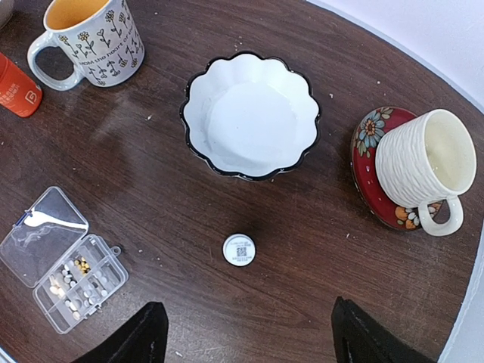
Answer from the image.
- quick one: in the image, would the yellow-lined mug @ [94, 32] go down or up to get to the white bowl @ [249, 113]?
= down
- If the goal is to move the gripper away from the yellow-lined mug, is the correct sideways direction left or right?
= right
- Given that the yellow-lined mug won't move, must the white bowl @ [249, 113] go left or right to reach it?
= left
